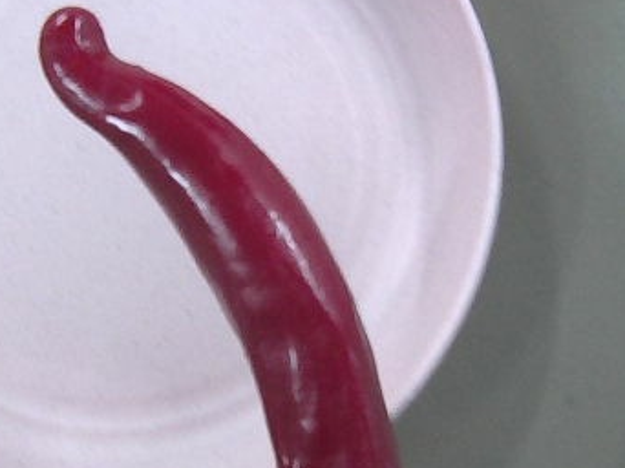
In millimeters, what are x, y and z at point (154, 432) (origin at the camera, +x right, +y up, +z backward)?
(-45, -57, -241)

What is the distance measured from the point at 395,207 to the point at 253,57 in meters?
0.066

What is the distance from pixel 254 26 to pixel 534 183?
0.102 metres

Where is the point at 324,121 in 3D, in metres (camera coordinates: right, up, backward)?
(0.004, 0.035, -0.267)

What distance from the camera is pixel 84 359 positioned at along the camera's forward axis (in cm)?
24.5

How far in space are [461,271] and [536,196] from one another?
1.93 inches

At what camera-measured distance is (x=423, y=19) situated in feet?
0.847

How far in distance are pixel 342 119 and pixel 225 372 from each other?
86 millimetres

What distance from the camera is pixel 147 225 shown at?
25.6cm

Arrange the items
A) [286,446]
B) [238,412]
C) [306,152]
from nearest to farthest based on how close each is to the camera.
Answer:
[286,446] < [238,412] < [306,152]

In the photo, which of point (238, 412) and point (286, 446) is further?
point (238, 412)

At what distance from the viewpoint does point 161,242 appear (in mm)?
255

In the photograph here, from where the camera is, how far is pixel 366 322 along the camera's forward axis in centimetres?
24.9

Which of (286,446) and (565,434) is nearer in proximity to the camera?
(286,446)

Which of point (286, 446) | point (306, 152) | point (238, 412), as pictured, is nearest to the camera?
point (286, 446)

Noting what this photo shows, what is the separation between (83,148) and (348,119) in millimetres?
82

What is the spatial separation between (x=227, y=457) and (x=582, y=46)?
6.94 inches

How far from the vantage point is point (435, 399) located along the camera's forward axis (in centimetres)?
25.1

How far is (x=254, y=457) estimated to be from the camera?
23.6 cm

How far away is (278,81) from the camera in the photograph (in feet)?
0.884

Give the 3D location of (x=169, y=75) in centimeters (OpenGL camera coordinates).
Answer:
(-4.5, 4.9, -26.8)

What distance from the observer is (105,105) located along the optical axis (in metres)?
0.136

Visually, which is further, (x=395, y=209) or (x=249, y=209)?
(x=395, y=209)
